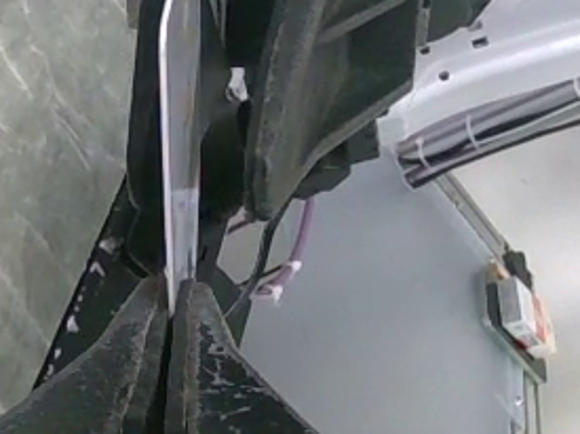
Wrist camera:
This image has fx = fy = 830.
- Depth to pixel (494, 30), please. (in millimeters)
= 454
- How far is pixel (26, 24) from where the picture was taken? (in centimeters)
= 49.2
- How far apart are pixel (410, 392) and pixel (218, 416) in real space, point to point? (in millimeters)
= 655
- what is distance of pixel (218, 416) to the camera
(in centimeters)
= 8.7
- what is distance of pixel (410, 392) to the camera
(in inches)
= 28.3
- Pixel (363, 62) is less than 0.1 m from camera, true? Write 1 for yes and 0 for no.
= 0
